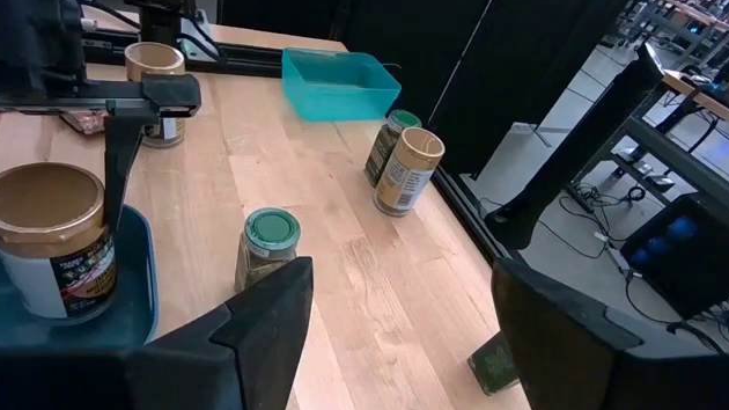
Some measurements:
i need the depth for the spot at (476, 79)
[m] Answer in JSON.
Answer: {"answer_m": 1.658}
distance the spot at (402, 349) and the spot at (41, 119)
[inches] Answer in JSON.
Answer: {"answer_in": 19.5}
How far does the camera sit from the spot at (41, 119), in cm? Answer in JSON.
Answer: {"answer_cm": 44.4}
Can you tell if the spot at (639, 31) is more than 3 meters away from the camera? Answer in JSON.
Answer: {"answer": true}
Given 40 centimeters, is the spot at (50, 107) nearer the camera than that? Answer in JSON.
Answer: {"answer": true}
